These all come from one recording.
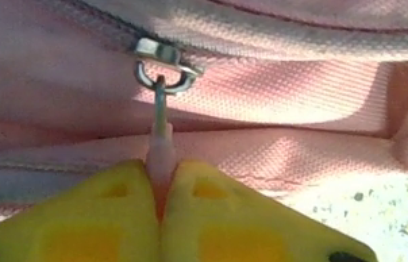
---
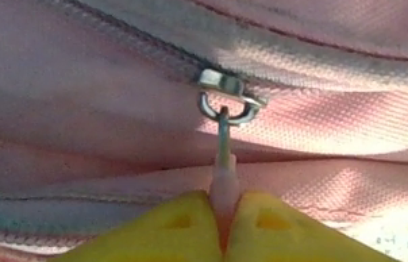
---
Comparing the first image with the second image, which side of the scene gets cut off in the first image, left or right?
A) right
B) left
B
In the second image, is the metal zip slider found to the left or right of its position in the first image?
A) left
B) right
B
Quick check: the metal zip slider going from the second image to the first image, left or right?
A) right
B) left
B
